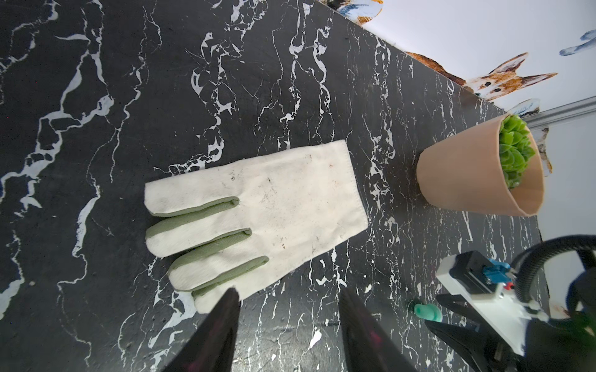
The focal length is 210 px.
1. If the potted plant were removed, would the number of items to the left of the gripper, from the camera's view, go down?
no
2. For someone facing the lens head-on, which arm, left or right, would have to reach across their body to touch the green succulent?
right
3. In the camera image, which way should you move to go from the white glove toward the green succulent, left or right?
right
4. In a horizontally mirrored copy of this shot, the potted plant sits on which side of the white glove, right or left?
left
